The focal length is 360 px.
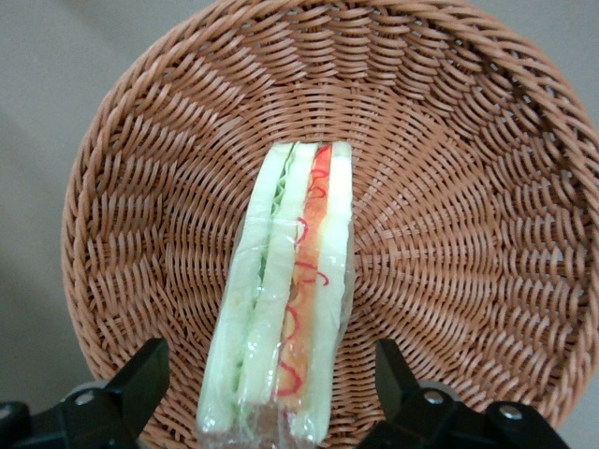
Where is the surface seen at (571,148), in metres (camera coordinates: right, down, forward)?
(0.127, -0.038, 0.170)

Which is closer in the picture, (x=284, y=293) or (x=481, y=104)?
(x=284, y=293)

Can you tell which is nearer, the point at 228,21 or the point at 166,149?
the point at 228,21

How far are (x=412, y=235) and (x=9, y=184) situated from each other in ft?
0.914

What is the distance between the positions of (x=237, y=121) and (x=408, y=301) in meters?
0.157

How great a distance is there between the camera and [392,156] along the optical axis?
219mm

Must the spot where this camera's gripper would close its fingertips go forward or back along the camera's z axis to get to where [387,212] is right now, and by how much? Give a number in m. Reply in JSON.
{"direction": "forward", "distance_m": 0.061}

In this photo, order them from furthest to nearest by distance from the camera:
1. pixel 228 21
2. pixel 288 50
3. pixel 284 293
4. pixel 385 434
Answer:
1. pixel 288 50
2. pixel 228 21
3. pixel 284 293
4. pixel 385 434

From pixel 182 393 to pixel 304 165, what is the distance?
6.41 inches

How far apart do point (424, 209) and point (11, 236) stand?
11.31 inches

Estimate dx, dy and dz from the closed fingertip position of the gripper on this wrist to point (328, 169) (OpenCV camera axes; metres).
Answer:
(0.026, -0.083, 0.024)

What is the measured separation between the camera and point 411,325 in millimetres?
233

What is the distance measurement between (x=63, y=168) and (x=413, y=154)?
0.235 metres

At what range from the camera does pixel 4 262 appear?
0.263 metres

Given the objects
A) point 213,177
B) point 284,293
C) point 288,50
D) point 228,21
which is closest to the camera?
point 284,293

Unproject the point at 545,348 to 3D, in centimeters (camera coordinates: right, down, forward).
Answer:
(13.3, 6.5, 19.7)

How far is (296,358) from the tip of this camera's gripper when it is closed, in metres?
0.032

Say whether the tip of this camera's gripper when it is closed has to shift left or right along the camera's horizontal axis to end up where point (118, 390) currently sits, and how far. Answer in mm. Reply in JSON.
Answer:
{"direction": "left", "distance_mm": 45}

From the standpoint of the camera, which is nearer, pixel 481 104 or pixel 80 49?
pixel 481 104

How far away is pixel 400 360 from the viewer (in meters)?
0.128

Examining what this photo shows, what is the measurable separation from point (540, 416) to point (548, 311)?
0.126 m

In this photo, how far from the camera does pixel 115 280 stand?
0.219 metres

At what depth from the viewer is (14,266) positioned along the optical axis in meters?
0.263

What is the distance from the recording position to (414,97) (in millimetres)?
211

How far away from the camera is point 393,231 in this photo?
22.6cm

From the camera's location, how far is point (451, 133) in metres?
0.215

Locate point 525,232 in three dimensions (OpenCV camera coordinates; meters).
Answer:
(0.129, 0.002, 0.208)
